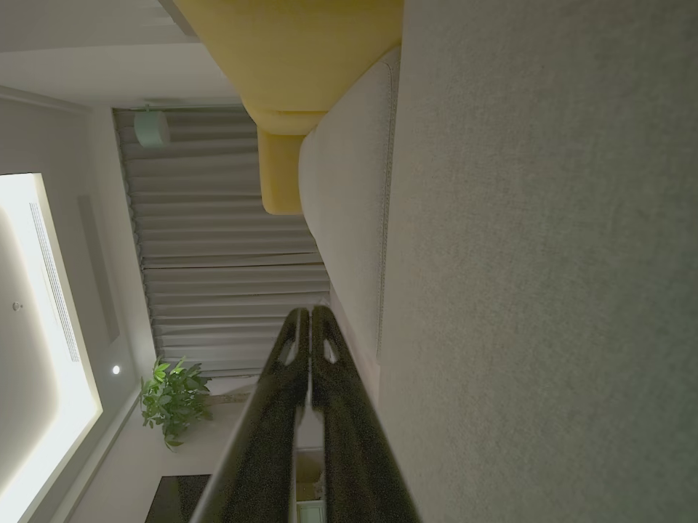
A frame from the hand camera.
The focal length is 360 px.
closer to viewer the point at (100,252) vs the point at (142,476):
the point at (142,476)
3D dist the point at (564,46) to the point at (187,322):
434 centimetres
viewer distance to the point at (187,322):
394 centimetres
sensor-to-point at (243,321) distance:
405 centimetres
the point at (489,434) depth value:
20 centimetres
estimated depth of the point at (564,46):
16 centimetres
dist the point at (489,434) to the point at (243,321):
411 centimetres
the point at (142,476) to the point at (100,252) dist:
224 centimetres
